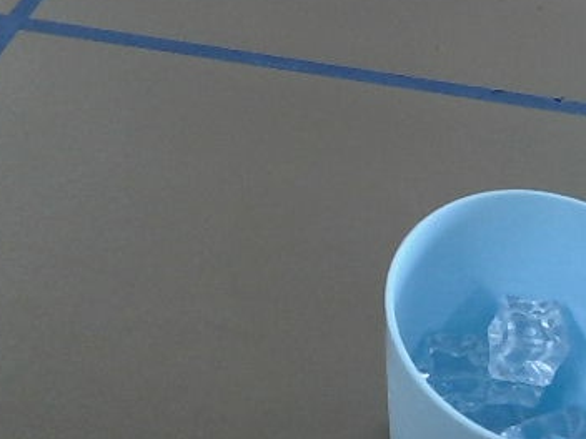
**Is the spot at pixel (x=402, y=358) more distant from the camera than 250 mm? Write 1 for yes and 0 for no.**
0

**So how far away from us is the spot at pixel (x=282, y=403) in this picture?**
257 mm.

**What depth would a depth sensor at the camera report for the spot at pixel (x=129, y=288)?**
288 mm.

**Camera-to-spot at pixel (x=104, y=345) range?**
272 mm.

**Camera distance of the spot at pixel (x=438, y=44)?**
390 mm.

**Given the spot at pixel (x=270, y=12) and the spot at pixel (x=122, y=260), return the one closer to the camera.**
The spot at pixel (x=122, y=260).

